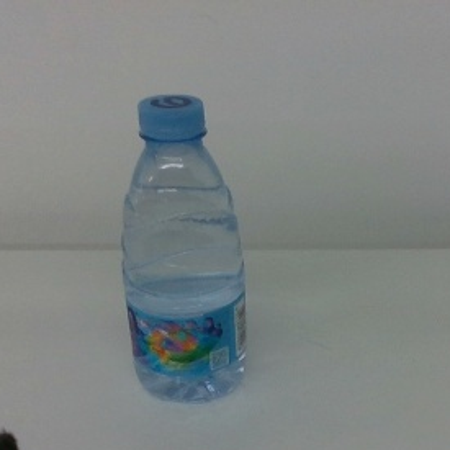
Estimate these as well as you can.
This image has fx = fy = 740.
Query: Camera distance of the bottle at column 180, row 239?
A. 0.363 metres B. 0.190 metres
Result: A. 0.363 metres
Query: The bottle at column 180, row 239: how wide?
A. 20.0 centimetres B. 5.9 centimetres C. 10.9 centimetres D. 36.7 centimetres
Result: B. 5.9 centimetres
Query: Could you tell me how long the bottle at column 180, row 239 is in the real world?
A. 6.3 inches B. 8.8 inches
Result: A. 6.3 inches
